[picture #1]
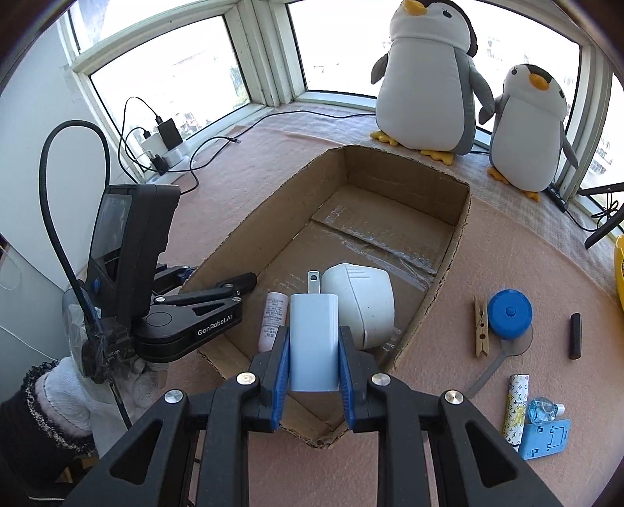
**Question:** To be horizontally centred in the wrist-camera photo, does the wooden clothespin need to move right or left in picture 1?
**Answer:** left

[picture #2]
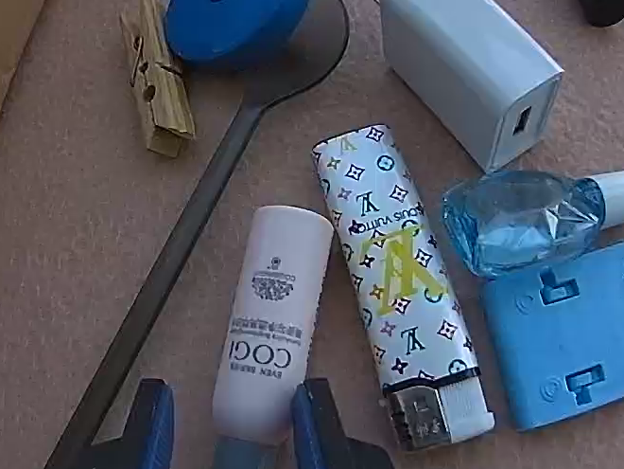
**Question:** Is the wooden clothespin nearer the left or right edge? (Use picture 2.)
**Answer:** left

